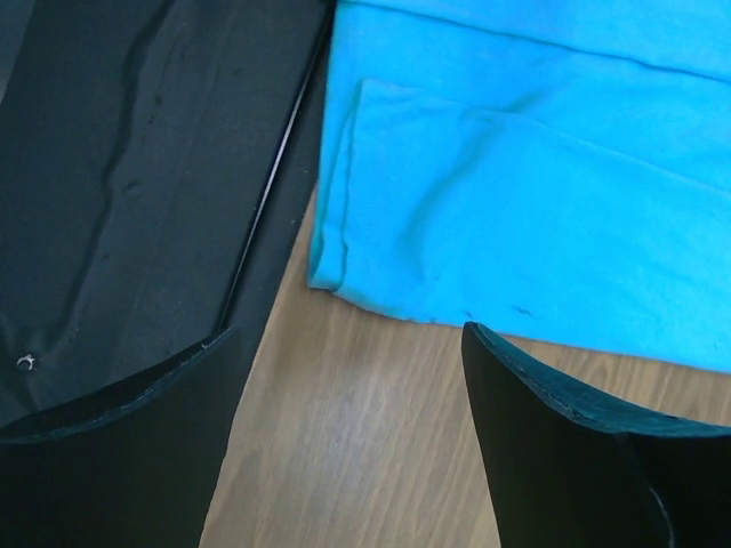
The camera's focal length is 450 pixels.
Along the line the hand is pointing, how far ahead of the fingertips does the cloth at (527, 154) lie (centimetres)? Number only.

12.0

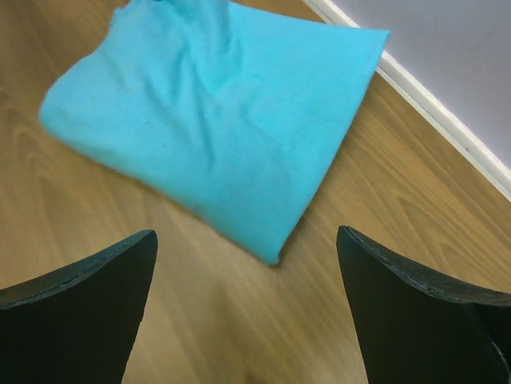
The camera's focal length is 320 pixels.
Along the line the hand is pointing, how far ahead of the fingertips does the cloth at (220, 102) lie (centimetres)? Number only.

15.1

